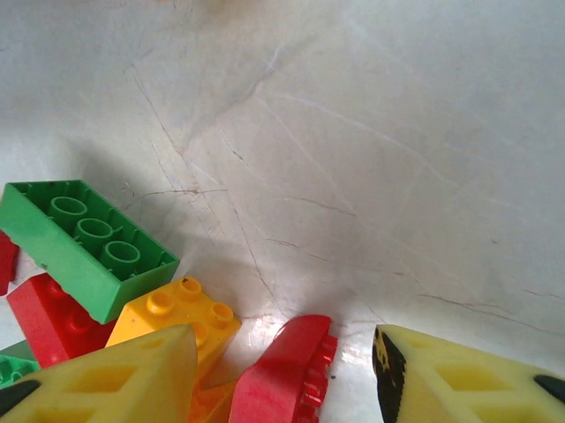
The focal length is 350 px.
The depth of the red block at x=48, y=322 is 13.0 centimeters.
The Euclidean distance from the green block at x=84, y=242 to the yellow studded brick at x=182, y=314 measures 4.7 centimeters.
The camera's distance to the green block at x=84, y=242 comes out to 13.1 centimeters.
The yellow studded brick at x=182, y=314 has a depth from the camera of 12.2 centimeters.
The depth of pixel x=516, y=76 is 9.3 centimeters.
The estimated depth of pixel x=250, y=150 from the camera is 12.5 centimeters.
